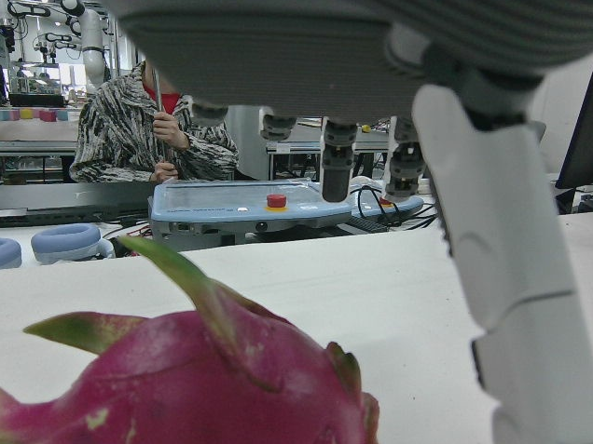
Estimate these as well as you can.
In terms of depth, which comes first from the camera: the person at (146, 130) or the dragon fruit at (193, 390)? the dragon fruit
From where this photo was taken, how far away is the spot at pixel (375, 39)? 7.9cm
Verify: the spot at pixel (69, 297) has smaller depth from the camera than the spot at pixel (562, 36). nope
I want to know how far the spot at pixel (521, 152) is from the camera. 6.6cm
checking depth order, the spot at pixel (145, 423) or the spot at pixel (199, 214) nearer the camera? the spot at pixel (145, 423)
